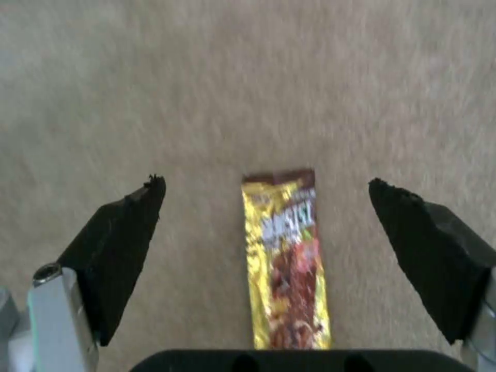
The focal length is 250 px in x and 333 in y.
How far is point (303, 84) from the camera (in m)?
0.286
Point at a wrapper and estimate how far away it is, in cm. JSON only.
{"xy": [286, 258], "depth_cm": 23.2}
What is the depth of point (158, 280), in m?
0.233
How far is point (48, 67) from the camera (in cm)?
26.9
